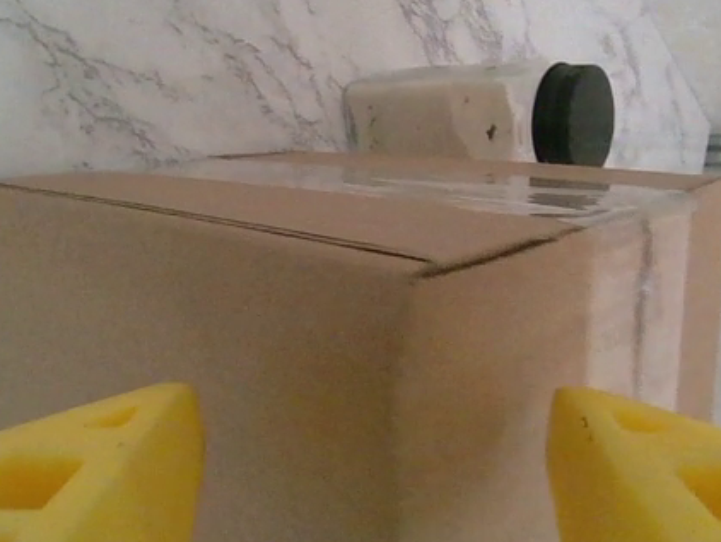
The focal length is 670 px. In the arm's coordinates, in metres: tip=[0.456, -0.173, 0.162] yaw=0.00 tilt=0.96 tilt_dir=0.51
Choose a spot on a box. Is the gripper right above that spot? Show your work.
Box: at (376, 318)
Going straight down, the gripper lands at: (374, 420)
Offset right in the picture ~ -0.004 m
Offset up in the picture ~ 0.016 m
Picture right, in the arm's axes = (cos(yaw), sin(yaw)) = (cos(0.00), sin(0.00)) = (1.000, 0.000)
Picture up, in the arm's axes = (-sin(yaw), cos(yaw)) = (0.000, 1.000)
Move = offset right * picture right + offset up * picture up = -0.004 * (1.000, 0.000) + 0.016 * (0.000, 1.000) = (-0.004, 0.016) m
New position = tip + move = (0.456, -0.173) + (-0.004, 0.016) = (0.452, -0.157) m
Distance to move = sqrt((-0.004)**2 + 0.016**2) = 0.016 m
Lined up (within 0.02 m)? 0.016 < 0.02, so yes
